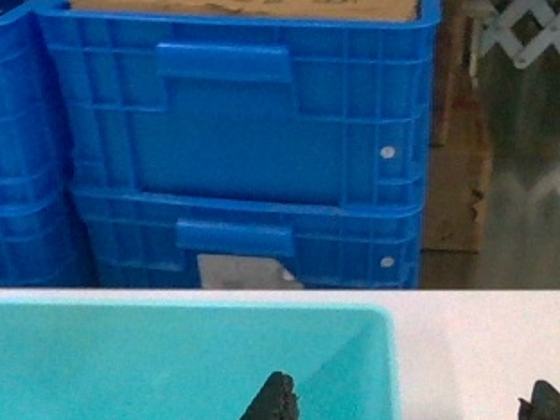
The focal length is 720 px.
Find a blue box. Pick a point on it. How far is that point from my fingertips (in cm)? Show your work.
Where the fingertips would meet: pixel (395, 405), depth ≈ 10.1 cm
Blue box: pixel (187, 105), depth ≈ 58.5 cm
Forward = object depth − fingertip depth = 58.5 − 10.1 = 48.4 cm
Right of the fingertips ≈ -12.6 cm
Down from the fingertips ≈ -13.5 cm
Straight-line distance = √(forward² + right² + down²) = √(48.4² + (-12.6)² + (-13.5)²) = 51.8 cm
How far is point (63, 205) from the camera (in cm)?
64.8
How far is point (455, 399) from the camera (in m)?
0.487
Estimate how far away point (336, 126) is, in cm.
58.3
